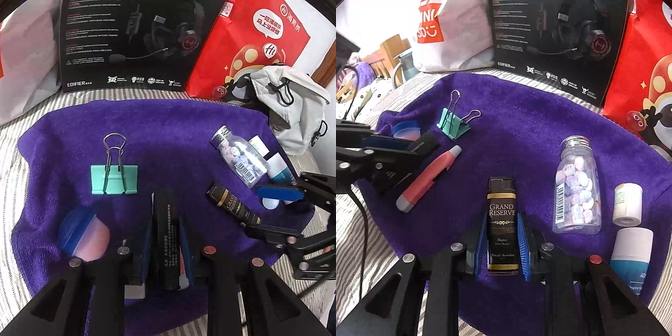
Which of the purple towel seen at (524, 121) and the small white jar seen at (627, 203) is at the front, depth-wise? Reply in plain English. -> The small white jar sits closer.
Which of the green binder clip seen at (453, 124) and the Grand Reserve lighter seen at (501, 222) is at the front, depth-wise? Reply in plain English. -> The Grand Reserve lighter sits closer.
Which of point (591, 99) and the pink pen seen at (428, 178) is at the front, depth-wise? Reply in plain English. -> The pink pen seen at (428, 178) sits closer.
